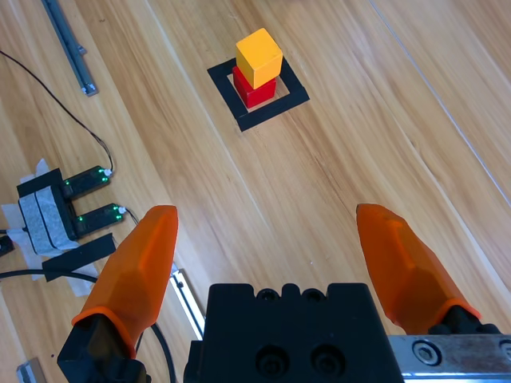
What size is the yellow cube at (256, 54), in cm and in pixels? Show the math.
Real span ~ 5.4 cm
Opposite edges: (245, 37), (272, 78)
Apparent span = sqrt((272 - 245)**2 + (78 - 37)**2) = 49 px
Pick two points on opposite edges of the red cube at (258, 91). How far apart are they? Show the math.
Real span ~ 5.2 cm
Opposite edges: (234, 84), (272, 96)
Apparent span = sqrt((272 - 234)**2 + (96 - 84)**2) = 40 px
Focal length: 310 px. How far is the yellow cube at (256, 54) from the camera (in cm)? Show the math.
Depth = focal length * real span / apparent span = 310 * 5.4 / 49 = 34.2 cm
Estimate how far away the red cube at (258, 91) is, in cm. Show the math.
Depth = focal length * real span / apparent span = 310 * 5.2 / 40 = 40.3 cm
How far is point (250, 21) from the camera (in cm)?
43.6
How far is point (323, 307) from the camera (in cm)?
7.6
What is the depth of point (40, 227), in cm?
36.0
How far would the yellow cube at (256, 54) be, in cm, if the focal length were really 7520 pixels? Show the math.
Depth = focal length * real span / apparent span = 7520 * 5.4 / 49 = 828.7 cm
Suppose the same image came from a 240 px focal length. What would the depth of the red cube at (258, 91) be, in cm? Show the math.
Depth = focal length * real span / apparent span = 240 * 5.2 / 40 = 31.2 cm
